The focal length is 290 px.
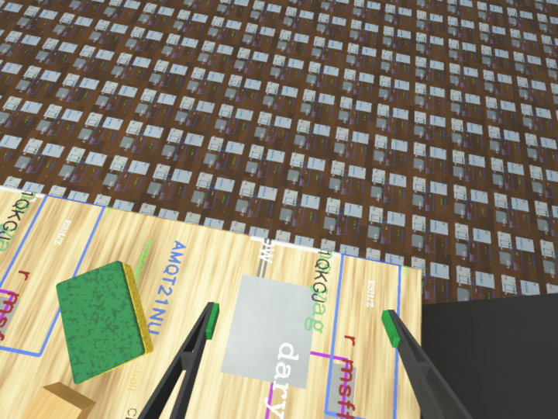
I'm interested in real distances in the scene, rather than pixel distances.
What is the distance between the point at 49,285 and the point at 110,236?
0.073 m

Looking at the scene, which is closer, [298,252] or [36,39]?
[298,252]

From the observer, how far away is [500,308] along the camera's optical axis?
43.9 centimetres

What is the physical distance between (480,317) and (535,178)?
4.621ft

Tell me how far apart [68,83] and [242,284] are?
168.6 centimetres

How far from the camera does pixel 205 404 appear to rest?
274 mm

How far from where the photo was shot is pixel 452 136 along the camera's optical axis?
4.961 feet

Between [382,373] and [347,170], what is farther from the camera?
[347,170]

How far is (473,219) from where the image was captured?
135.2 centimetres

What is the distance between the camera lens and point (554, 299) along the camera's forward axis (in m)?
0.361

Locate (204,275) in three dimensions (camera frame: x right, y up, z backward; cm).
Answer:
(-8.0, -7.1, -31.4)

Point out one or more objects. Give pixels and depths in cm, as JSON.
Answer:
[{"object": "sponge", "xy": [102, 320], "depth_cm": 26.6}]

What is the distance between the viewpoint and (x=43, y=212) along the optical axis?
1.070 feet

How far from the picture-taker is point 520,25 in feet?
6.081

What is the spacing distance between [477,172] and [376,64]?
31.42 inches

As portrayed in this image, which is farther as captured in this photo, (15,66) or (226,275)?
(15,66)

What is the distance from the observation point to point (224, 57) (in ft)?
5.216

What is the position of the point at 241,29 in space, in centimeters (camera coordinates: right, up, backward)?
(-21.5, 103.0, -167.4)
